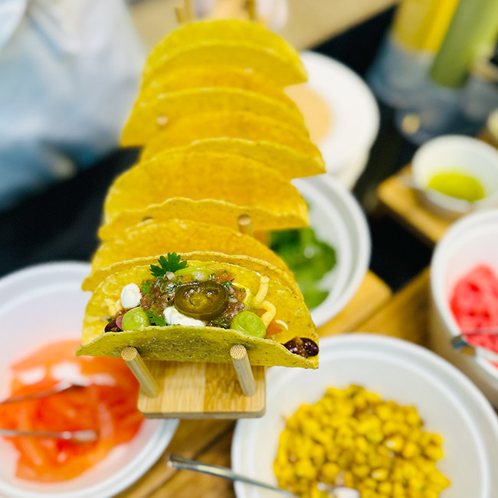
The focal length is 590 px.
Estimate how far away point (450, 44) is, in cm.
68.6
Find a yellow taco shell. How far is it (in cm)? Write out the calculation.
Pixel: (204, 191)
Endpoints: (107, 192), (300, 195)
Size in the image = √((300 - 107)² + (195 - 192)²) = 193 px
True size ≈ 12.7 cm
Depth = focal length × true size / size in the image = 590 × 12.7 / 193 = 38.8 cm
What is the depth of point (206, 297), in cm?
31.6
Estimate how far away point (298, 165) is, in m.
0.386
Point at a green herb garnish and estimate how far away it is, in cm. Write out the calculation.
Pixel: (167, 265)
Endpoints: (150, 272), (185, 261)
Size in the image = √((185 - 150)² + (272 - 261)²) = 37 px
True size ≈ 2.0 cm
Depth = focal length × true size / size in the image = 590 × 2.0 / 37 = 31.9 cm
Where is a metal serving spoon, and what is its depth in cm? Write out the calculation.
Pixel: (237, 476)
Endpoints: (167, 461), (358, 496)
Size in the image = √((358 - 167)² + (496 - 461)²) = 194 px
True size ≈ 13.3 cm
Depth = focal length × true size / size in the image = 590 × 13.3 / 194 = 40.4 cm
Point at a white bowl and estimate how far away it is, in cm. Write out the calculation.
Pixel: (340, 236)
Endpoints: (329, 176), (345, 305)
Size in the image = √((345 - 329)² + (305 - 176)²) = 130 px
True size ≈ 11.7 cm
Depth = focal length × true size / size in the image = 590 × 11.7 / 130 = 53.1 cm
